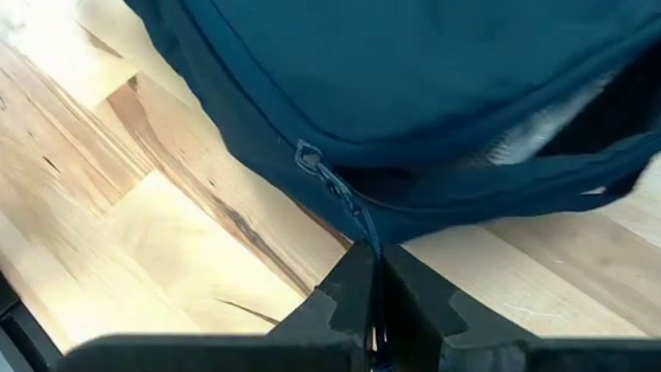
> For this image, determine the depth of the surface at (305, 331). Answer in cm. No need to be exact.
Close to 6 centimeters.
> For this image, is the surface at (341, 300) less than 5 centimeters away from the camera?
no
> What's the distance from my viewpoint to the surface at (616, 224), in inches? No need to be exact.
Estimated at 8 inches.
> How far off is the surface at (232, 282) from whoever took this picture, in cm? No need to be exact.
20 centimeters from the camera.
